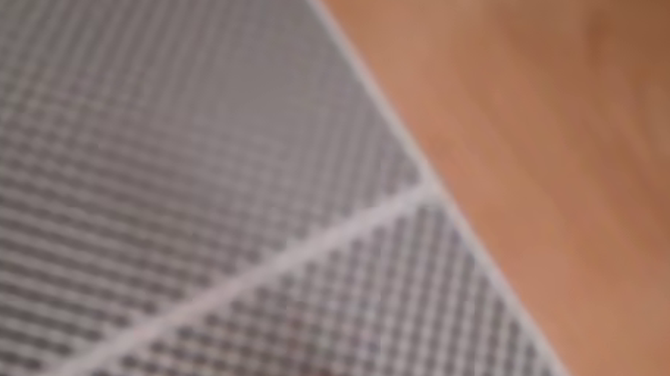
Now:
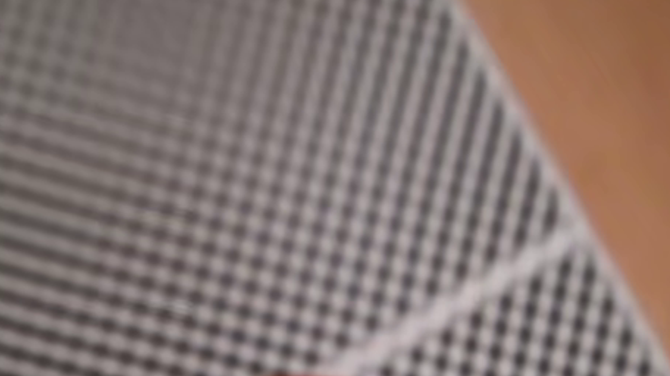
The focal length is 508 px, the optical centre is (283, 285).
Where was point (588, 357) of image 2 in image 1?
[446, 277]
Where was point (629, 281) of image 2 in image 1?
[473, 221]
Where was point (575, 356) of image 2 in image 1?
[436, 276]
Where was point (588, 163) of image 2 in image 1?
[435, 137]
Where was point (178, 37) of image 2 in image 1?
[119, 45]
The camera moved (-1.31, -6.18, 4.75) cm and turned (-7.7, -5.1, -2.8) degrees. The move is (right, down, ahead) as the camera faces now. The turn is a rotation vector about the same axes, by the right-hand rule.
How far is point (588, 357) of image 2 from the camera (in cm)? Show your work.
In image 1: (446, 277)
Lens distortion: small
With the camera's turn undone = (446, 277) rotated by (7.7, 5.1, 2.8) degrees = (501, 216)
Shift in y = 216 - 357 = -141 px
Pixels from centre = 216 - 285 = -69 px
Depth = (focal length * move down - pixels from centre * move ahead) / shift = (508 * (-6.18) - (-69) * 4.75) / (-141) = (-3139.44 - (-327.75)) / (-141) = -2811.69 / (-141) = 19.9 cm
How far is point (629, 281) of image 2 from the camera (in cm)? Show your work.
In image 1: (473, 221)
Lens distortion: small
With the camera's turn undone = (473, 221) rotated by (7.7, 5.1, 2.8) degrees = (537, 157)
Shift in y = 157 - 281 = -124 px
Pixels from centre = 157 - 285 = -128 px
Depth = (focal length * move down - pixels from centre * move ahead) / shift = (508 * (-6.18) - (-128) * 4.75) / (-124) = (-3139.44 - (-608)) / (-124) = -2531.44 / (-124) = 20.4 cm
